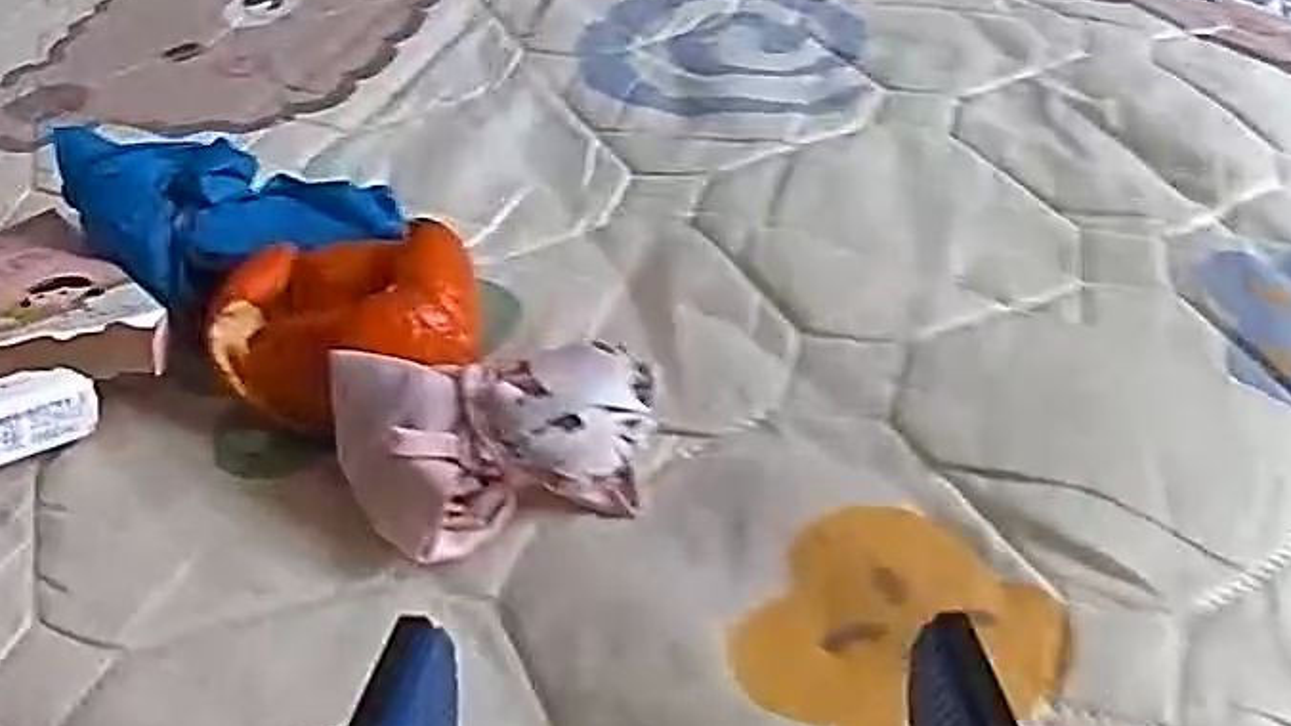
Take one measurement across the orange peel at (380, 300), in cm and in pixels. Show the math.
Physical size ~ 6.8 cm
Opposite edges: (215, 381), (471, 257)
Size in pixels = sqrt((471 - 215)**2 + (381 - 257)**2) = 284 px
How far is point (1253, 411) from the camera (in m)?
0.254
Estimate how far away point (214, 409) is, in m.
0.274
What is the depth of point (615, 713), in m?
0.203
